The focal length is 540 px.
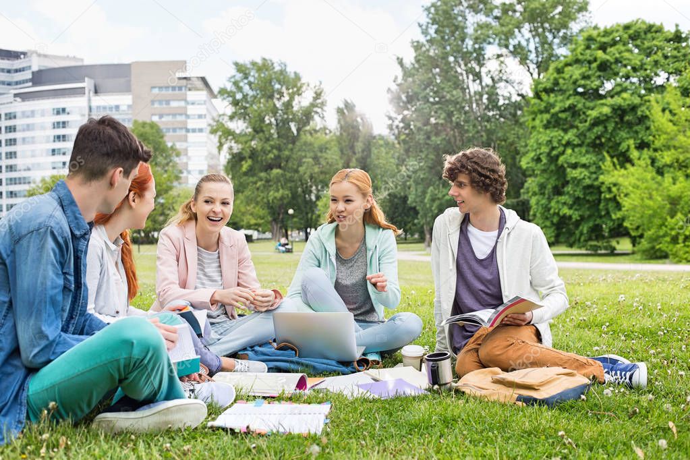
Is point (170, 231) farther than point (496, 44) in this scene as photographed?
No

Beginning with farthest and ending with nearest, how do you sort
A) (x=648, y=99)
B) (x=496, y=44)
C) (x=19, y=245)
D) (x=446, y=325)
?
(x=496, y=44), (x=648, y=99), (x=446, y=325), (x=19, y=245)

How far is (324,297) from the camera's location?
3689 mm

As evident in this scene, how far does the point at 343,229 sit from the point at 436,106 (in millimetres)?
25071

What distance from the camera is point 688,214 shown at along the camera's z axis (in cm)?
1728

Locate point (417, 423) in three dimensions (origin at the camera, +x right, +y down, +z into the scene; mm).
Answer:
(325, 871, 2426)

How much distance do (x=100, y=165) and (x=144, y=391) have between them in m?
0.94

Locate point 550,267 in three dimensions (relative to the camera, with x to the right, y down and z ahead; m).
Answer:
(1.32, 0.24, 3.44)

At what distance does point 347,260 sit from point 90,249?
183cm

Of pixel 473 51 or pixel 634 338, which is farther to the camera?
pixel 473 51

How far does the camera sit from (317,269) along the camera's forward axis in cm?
378

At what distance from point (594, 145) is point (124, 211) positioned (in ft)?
73.5

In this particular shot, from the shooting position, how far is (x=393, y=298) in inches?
150

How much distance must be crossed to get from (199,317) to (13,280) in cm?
135

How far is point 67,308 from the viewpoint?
2.18 metres

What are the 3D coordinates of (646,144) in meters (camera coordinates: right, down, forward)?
(11.83, -3.37, 21.11)

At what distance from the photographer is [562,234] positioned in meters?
23.1

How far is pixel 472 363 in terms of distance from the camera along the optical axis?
328cm

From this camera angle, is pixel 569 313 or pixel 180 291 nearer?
pixel 180 291

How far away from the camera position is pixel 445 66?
94.5ft

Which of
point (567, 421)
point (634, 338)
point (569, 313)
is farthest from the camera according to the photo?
point (569, 313)

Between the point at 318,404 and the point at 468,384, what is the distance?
33.2 inches

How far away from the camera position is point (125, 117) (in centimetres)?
7019
